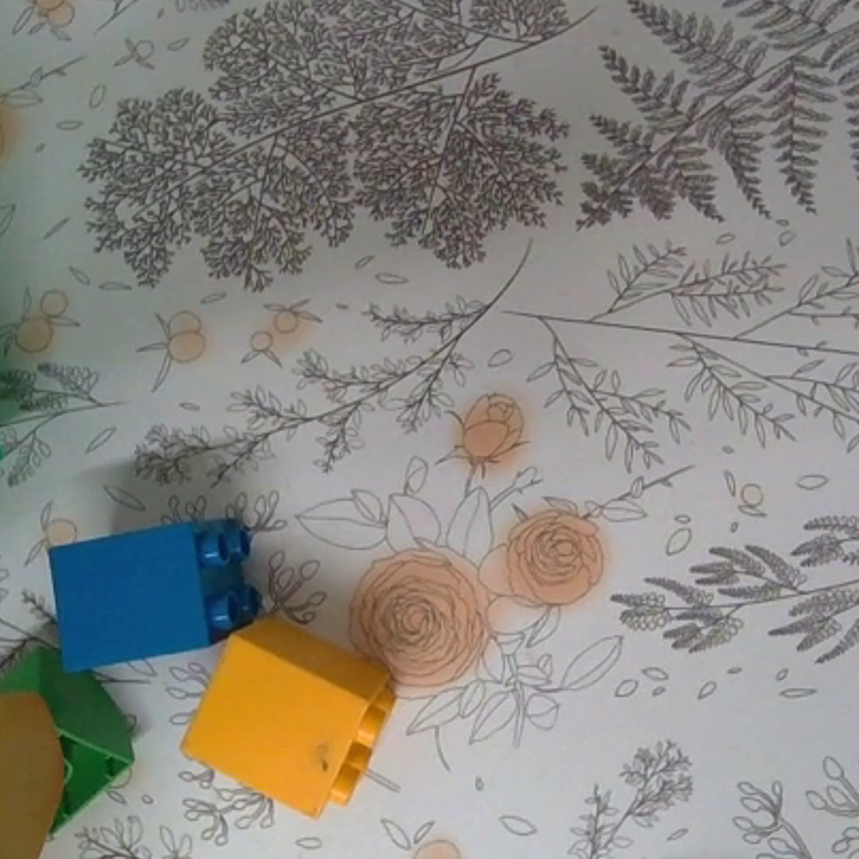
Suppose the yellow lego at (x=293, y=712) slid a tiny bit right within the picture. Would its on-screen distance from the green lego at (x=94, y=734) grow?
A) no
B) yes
B)
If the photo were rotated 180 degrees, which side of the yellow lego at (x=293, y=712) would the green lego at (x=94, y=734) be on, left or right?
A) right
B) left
A)
